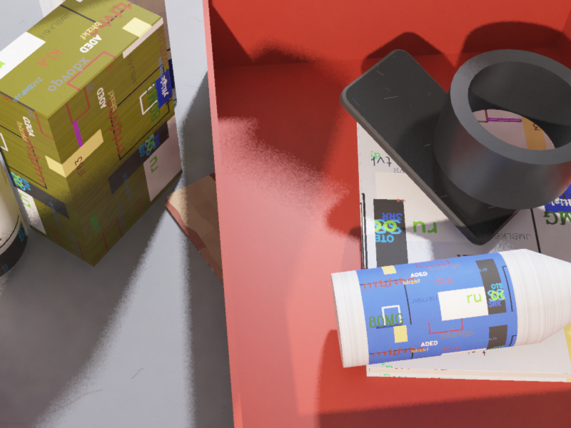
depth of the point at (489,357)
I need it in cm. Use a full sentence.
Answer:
The distance from the camera to the point at (489,357) is 51.0 centimetres.
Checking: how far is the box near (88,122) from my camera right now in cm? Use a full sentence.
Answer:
Relative to the camera, the box near (88,122) sits at a depth of 47.8 centimetres.
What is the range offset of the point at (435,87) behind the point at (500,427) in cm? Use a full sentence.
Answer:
How much farther the point at (435,87) is than the point at (500,427) from the camera: 9.1 centimetres.
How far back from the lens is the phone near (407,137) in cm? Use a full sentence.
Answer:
The range from the camera to the phone near (407,137) is 56.6 centimetres.
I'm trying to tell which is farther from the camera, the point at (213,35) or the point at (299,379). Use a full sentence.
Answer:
Between the point at (213,35) and the point at (299,379), the one lying at greater depth is the point at (213,35).
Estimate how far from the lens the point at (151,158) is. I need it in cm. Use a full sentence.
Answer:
Looking through the camera, the point at (151,158) is about 56.2 centimetres away.
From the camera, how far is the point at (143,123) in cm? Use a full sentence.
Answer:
From the look of it, the point at (143,123) is 53.2 centimetres from the camera.
